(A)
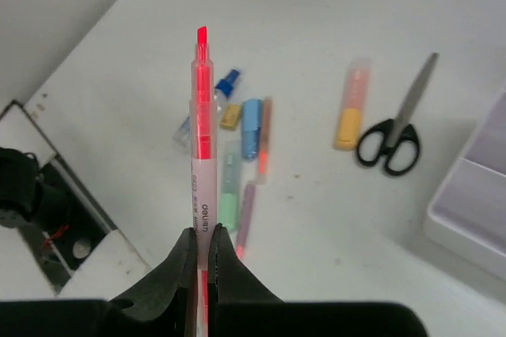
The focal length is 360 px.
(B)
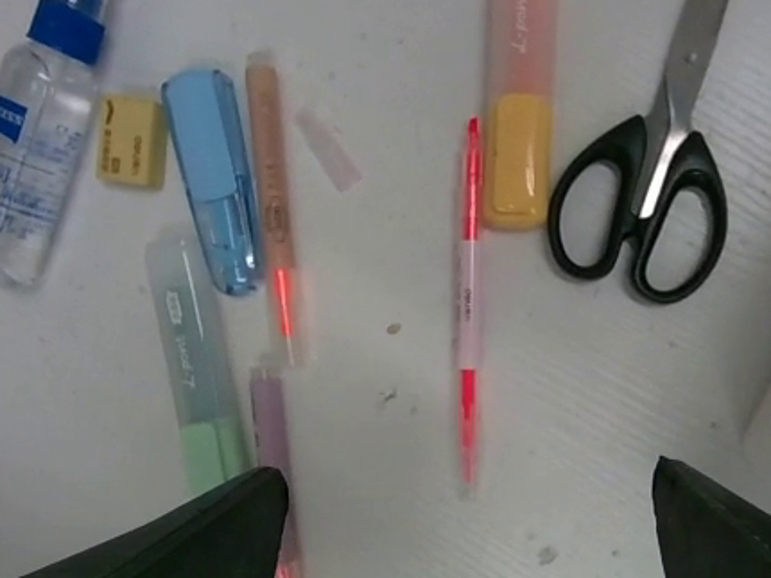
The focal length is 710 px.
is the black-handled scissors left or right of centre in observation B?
right
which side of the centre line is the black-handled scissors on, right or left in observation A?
right
